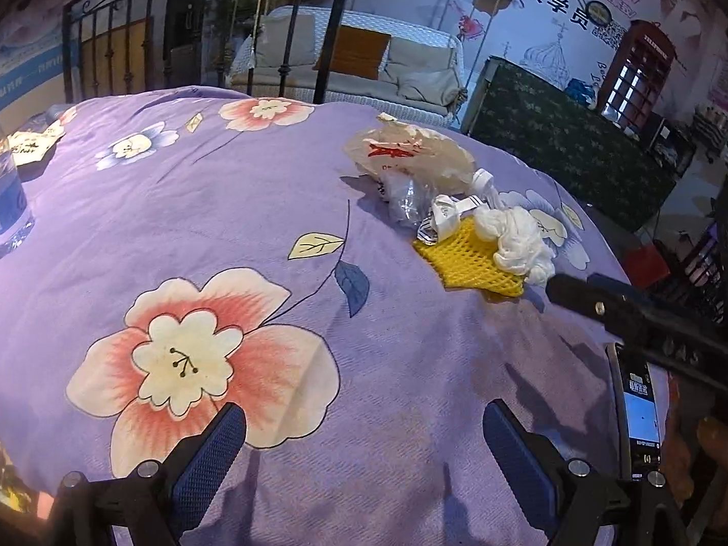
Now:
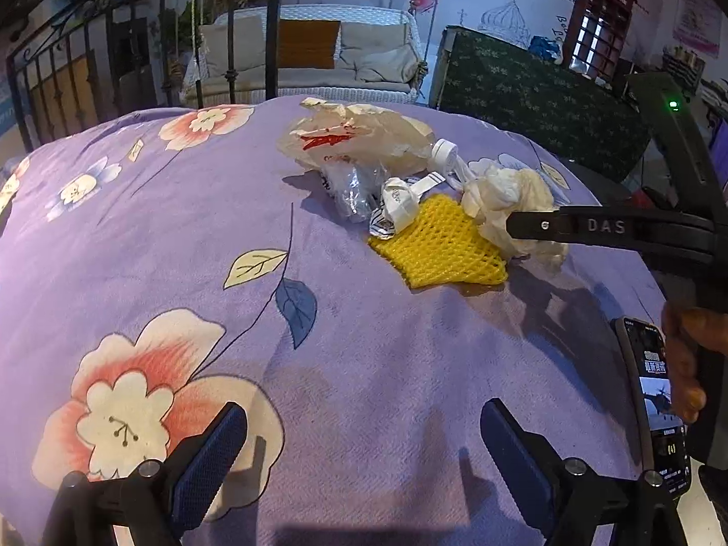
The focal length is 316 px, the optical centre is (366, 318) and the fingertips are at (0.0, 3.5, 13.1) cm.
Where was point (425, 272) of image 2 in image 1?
[459, 276]
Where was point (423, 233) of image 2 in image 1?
[459, 245]
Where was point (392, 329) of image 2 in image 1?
[430, 316]
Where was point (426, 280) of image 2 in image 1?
[459, 282]
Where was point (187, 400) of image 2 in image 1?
[256, 342]
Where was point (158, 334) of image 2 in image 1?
[224, 285]
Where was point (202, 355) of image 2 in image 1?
[272, 308]
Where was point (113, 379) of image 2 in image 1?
[182, 314]
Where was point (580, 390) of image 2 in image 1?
[573, 394]
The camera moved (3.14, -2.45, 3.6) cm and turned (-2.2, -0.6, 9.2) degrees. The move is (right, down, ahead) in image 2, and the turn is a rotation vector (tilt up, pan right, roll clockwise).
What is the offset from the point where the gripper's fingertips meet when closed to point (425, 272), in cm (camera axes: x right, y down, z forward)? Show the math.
In image 1: (459, 276)
Lens distortion: too large to triangulate
Depth by eye ≈ 20.8 cm
Right of the camera = (x - centre x) × depth / focal length = (425 - 366) × 20.8 / 316 = 3.9 cm
Down from the camera = (y - centre y) × depth / focal length = (272 - 318) × 20.8 / 316 = -3.0 cm
Offset = (right, down, depth) - fingertips = (3.9, -3.0, 20.8) - (0.0, 3.5, 13.1) = (3.9, -6.5, 7.7) cm
Between the fingers? no
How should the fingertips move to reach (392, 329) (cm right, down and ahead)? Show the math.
In image 1: (430, 316)
Lens distortion: small
Corrected for the turn = (430, 316) rotated by (2.2, 0.6, -9.2) degrees = (431, 293)
Parallax in x = 431 - 392 = 39 px
Pixels from centre = 431 - 366 = 65 px
Depth = (focal length × move right - pixels from centre × move ahead) / parallax = (316 × 3.14 - 65 × 3.6) / 39 = (992.24 - 234) / 39 = 758.24 / 39 = 19.4 cm
Right of the camera = (x - centre x) × depth / focal length = (392 - 366) × 19.4 / 316 = 1.6 cm
Down from the camera = (y - centre y) × depth / focal length = (329 - 318) × 19.4 / 316 = 0.7 cm
Offset = (right, down, depth) - fingertips = (1.6, 0.7, 19.4) - (0.0, 3.5, 13.1) = (1.6, -2.8, 6.3) cm
Between the fingers? no
